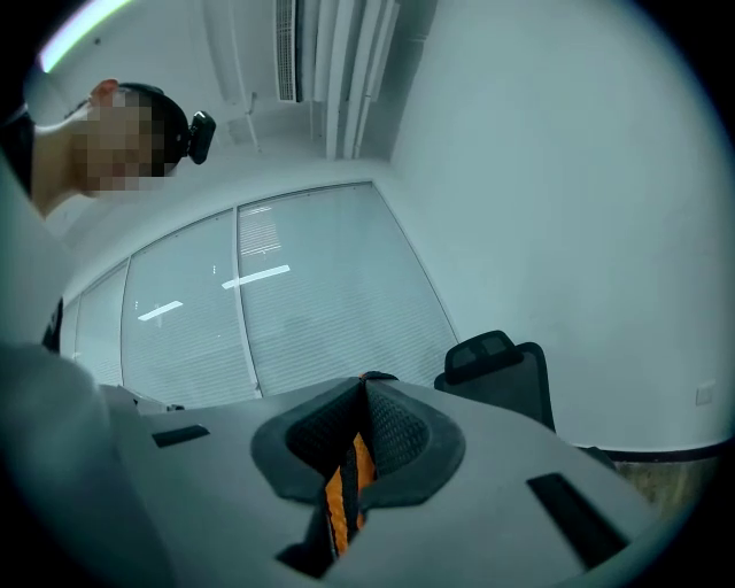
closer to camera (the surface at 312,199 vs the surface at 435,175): the surface at 435,175
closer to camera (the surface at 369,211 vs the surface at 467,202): the surface at 467,202
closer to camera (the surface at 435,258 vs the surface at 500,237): the surface at 500,237
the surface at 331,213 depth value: 1.146 metres
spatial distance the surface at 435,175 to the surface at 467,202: 0.344 metres
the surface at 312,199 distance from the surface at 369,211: 0.432 metres
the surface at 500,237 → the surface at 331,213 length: 1.045 metres
